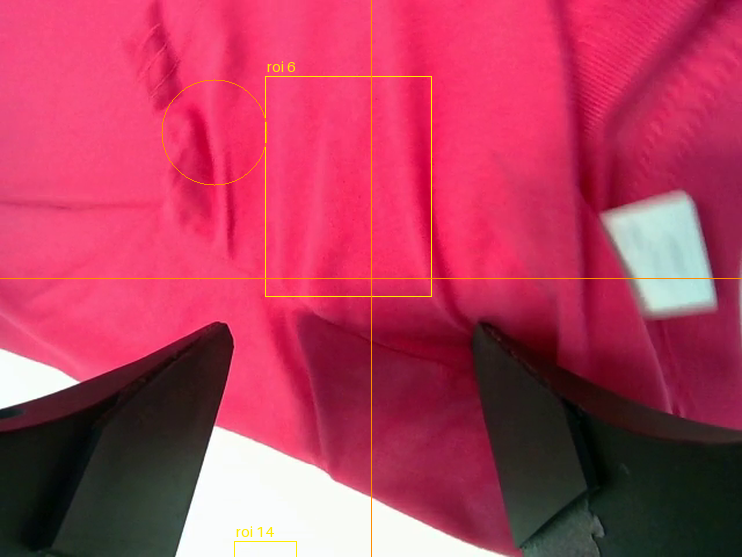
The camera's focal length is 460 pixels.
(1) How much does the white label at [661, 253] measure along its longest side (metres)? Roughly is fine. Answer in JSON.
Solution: {"result_m": 0.03}
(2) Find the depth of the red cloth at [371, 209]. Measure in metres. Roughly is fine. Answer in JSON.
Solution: {"result_m": 0.15}
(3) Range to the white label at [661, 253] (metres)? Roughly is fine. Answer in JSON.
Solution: {"result_m": 0.11}
